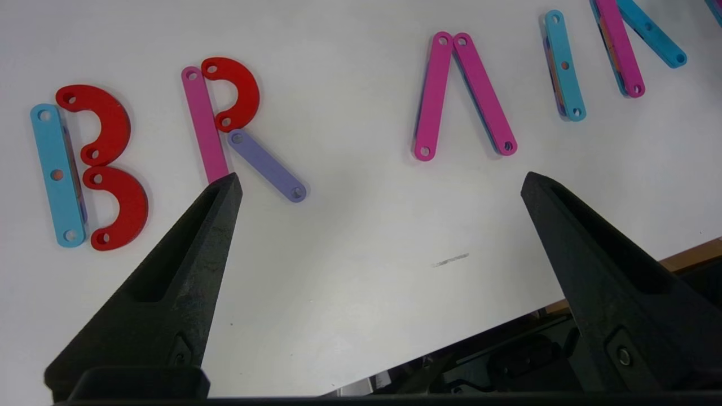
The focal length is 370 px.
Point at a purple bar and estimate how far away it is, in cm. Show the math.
Location: (265, 165)
Edge pixels: (231, 132), (303, 199)
Apparent span = sqrt((303 - 231)**2 + (199 - 132)**2) = 98 px
Actual span ~ 8.9 cm
Depth = focal length * actual span / apparent span = 370 * 8.9 / 98 = 33.6 cm
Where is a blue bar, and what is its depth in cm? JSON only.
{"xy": [57, 175], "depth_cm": 29.8}
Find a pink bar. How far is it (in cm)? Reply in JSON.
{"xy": [203, 120], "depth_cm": 32.2}
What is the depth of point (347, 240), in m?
0.33
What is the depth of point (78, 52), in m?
0.32
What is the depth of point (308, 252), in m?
0.33
